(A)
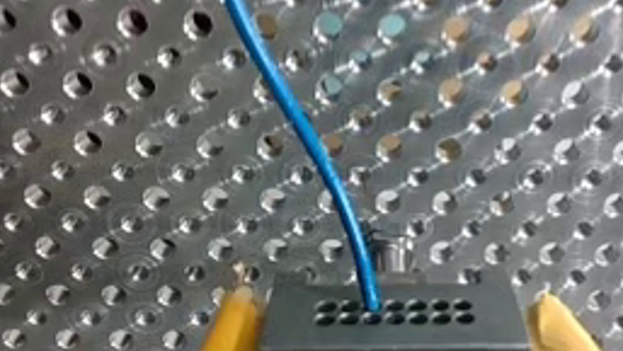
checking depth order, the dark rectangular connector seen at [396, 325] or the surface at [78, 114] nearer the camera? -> the dark rectangular connector seen at [396, 325]
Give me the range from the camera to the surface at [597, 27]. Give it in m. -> roughly 0.225 meters
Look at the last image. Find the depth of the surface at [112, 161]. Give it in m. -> roughly 0.256 meters
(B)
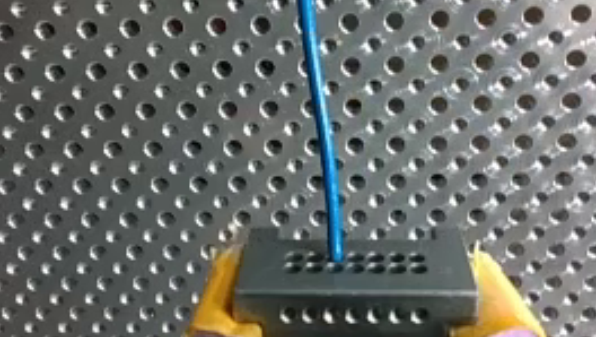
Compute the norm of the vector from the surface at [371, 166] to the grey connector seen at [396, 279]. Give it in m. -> roughly 0.220 meters
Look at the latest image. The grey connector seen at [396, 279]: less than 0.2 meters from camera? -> yes
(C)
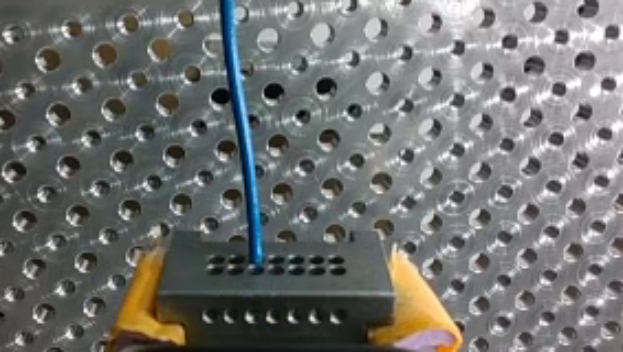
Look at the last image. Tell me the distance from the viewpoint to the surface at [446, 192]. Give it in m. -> roughly 0.272 meters
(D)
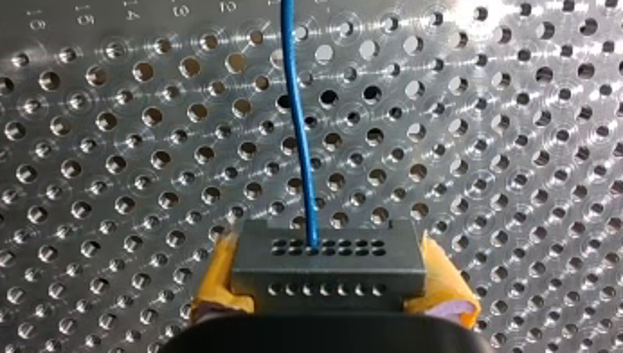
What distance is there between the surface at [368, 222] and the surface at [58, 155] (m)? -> roughly 0.147 meters
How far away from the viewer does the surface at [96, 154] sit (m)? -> roughly 0.249 meters
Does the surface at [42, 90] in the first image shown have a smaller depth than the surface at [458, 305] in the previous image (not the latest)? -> yes
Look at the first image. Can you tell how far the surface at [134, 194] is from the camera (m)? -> roughly 0.261 meters
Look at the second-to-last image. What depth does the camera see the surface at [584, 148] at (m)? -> roughly 0.276 meters
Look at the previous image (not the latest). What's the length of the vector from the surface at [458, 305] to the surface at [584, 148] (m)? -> roughly 0.082 meters
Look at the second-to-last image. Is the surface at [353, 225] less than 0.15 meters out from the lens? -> no
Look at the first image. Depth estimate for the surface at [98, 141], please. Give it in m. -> roughly 0.260 meters
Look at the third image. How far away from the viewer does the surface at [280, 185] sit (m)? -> roughly 0.265 meters
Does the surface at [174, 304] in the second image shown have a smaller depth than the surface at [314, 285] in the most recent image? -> no
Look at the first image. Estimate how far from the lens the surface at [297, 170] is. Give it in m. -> roughly 0.254 meters
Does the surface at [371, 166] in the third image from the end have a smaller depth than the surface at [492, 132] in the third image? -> no
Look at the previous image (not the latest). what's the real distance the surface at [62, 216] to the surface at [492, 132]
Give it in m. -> roughly 0.171 meters
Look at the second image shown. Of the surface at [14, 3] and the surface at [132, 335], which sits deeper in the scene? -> the surface at [132, 335]
